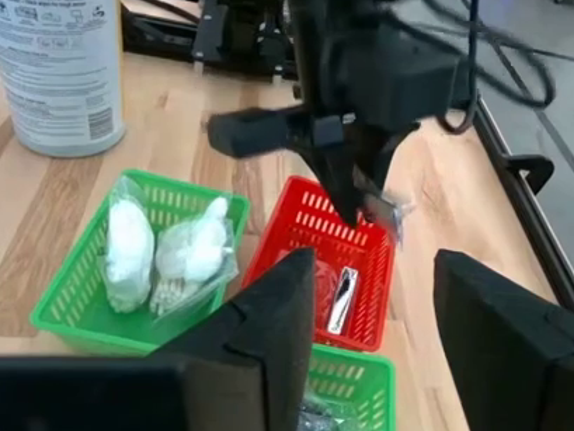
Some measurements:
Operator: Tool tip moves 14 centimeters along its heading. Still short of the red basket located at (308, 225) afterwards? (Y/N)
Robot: Y
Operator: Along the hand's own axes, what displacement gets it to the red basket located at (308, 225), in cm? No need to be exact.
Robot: 4 centimeters left; 15 centimeters down; 33 centimeters forward
